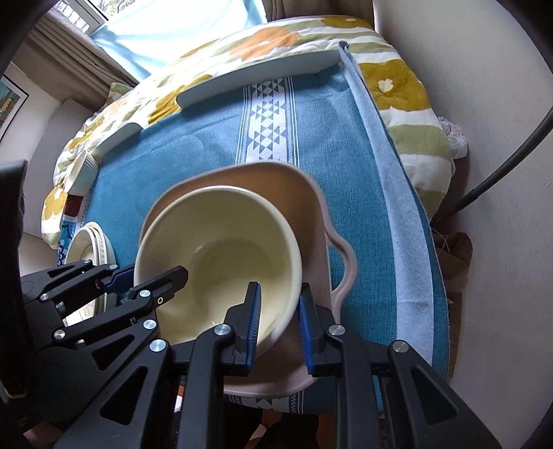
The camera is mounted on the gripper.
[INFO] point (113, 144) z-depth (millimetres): 331
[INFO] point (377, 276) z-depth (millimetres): 152
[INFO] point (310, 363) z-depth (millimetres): 68
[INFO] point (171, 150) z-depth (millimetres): 265
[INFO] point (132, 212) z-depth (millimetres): 257
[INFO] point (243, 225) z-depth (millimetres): 143
